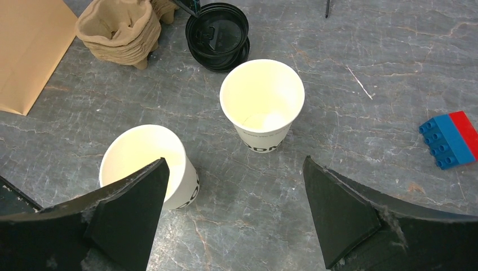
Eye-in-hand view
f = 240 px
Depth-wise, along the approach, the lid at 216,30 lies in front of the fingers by 27.4 cm.
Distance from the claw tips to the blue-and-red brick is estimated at 30.5 cm.
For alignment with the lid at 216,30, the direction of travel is left.
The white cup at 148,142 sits 15.0 cm from the gripper's fingertips.
